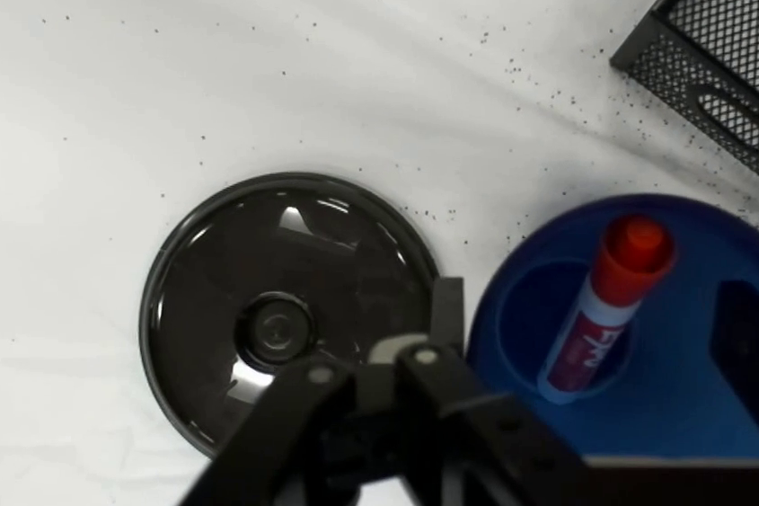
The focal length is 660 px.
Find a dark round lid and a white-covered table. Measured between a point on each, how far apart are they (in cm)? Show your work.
Dark round lid: at (206, 313), depth ≈ 25.9 cm
White-covered table: at (63, 240), depth ≈ 26.5 cm
Offset in the image plane ≈ 6.6 cm
Depth offset = 26.5 − 25.9 = 0.6 cm
Distance = √(offset in the image plane² + depth offset²) = √(6.6² + 0.6²) = 6.6 cm
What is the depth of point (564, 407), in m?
0.246
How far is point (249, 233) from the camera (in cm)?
25.9
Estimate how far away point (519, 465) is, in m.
0.087
